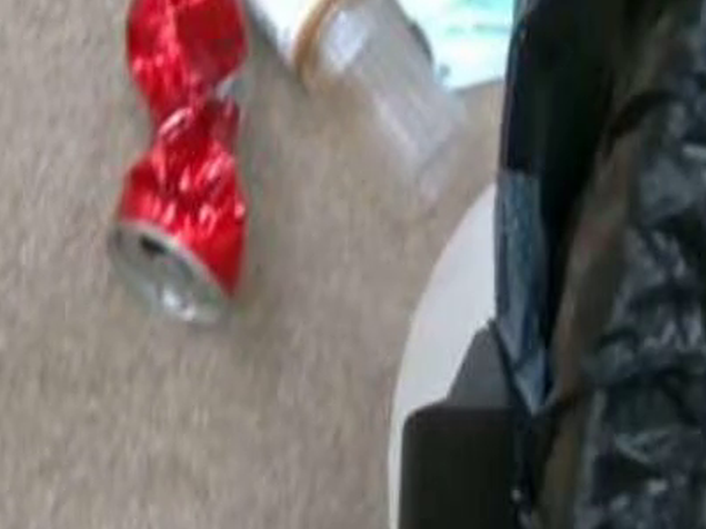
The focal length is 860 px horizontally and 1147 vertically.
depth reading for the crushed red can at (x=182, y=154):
37.1 centimeters
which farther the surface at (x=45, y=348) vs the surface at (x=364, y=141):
The surface at (x=364, y=141)
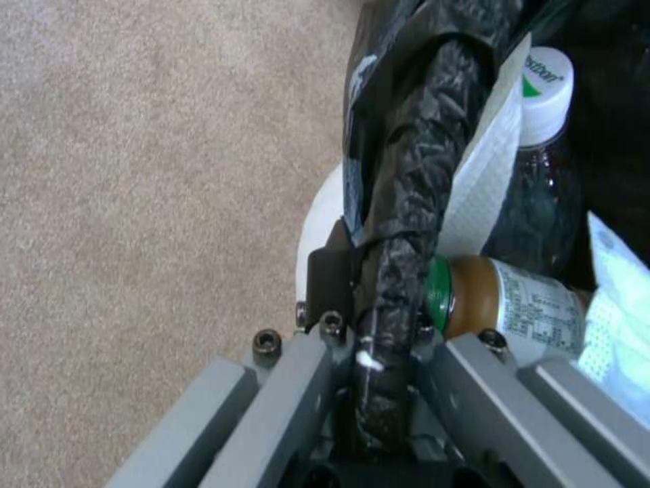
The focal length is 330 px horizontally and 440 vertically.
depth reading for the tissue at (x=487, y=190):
13.2 centimeters
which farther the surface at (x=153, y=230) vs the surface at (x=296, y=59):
The surface at (x=296, y=59)
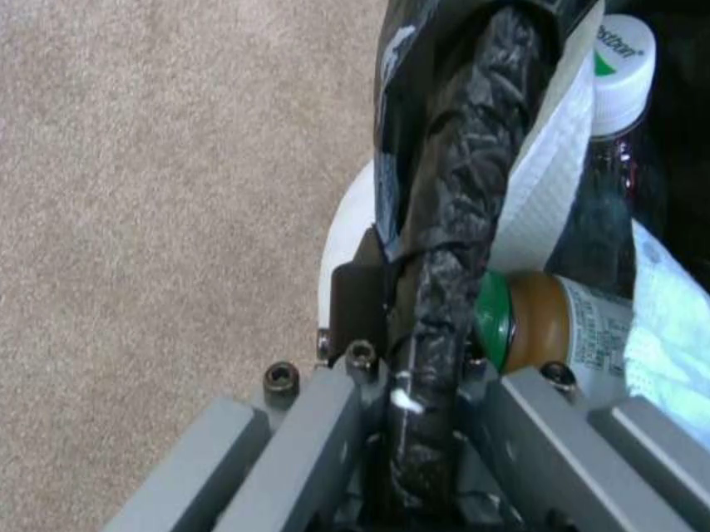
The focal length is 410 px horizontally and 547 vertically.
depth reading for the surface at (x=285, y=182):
47.2 centimeters
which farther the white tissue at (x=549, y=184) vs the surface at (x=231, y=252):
The surface at (x=231, y=252)
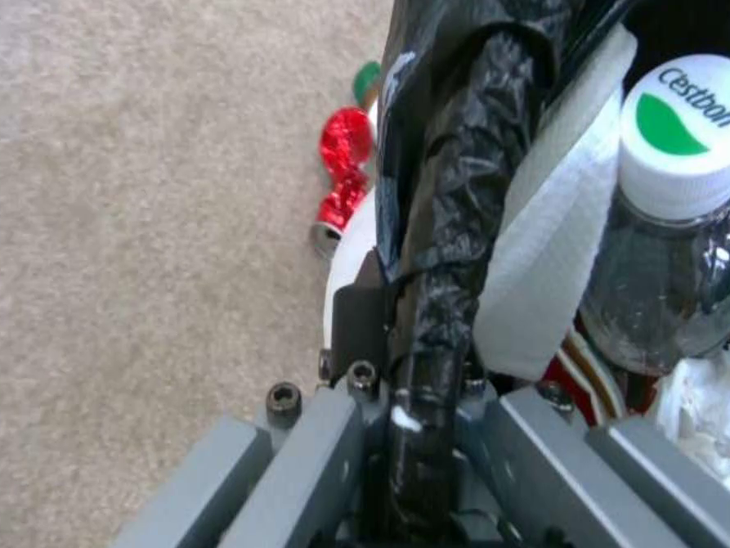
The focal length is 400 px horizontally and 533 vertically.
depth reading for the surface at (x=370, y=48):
54.0 centimeters
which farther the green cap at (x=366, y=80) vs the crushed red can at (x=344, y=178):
The green cap
